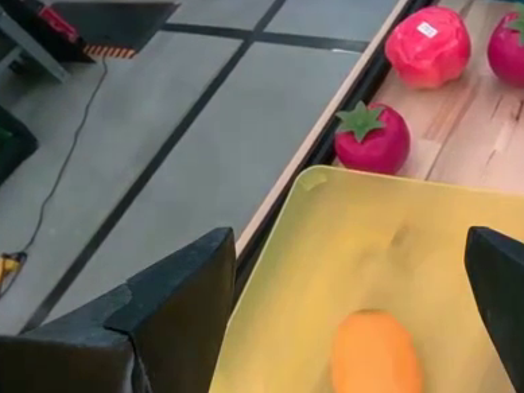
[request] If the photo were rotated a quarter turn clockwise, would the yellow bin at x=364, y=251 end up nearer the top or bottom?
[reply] Bottom
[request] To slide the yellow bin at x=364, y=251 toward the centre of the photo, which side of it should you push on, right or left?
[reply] Right
